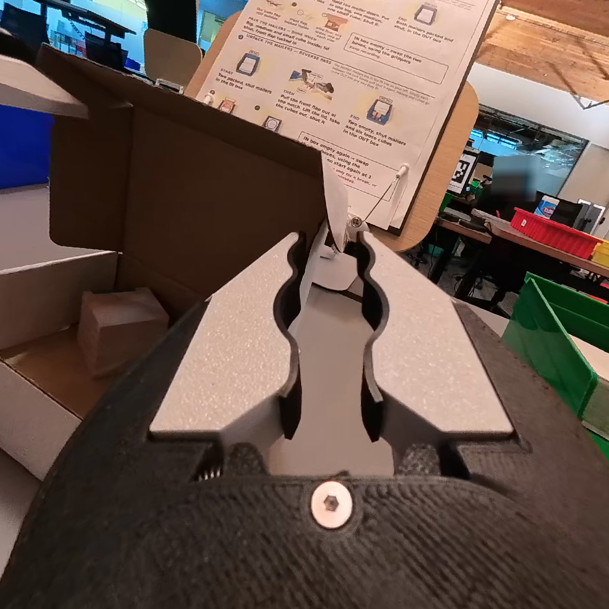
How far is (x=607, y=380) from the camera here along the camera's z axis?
1.030 feet

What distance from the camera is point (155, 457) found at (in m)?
0.065

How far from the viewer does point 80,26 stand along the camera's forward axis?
4305 mm

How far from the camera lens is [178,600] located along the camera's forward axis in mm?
47

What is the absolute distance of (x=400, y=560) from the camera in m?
0.048

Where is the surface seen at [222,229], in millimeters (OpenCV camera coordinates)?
(-48, -48, 207)

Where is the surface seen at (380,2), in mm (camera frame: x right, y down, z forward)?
(98, -390, 388)

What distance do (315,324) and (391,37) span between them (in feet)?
1.186

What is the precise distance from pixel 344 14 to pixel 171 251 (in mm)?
394

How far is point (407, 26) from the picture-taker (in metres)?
0.380

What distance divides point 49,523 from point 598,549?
79 millimetres

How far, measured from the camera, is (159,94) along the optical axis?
16.4 centimetres

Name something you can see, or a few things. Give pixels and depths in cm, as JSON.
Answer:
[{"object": "green bin", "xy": [552, 356], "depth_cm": 26.6}]

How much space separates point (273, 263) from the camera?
0.109m

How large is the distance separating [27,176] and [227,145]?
0.391 metres
